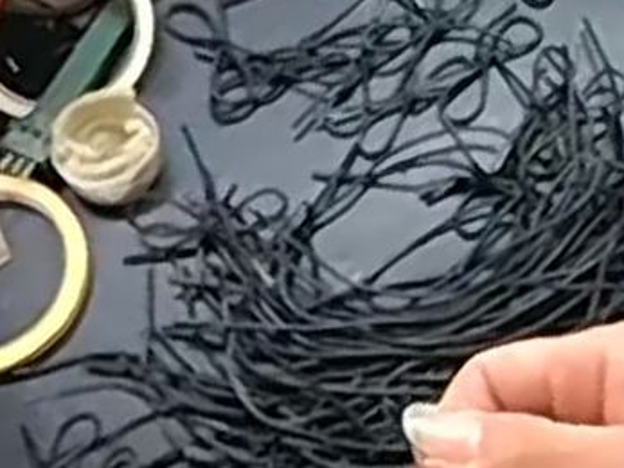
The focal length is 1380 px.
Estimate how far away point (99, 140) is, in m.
0.638
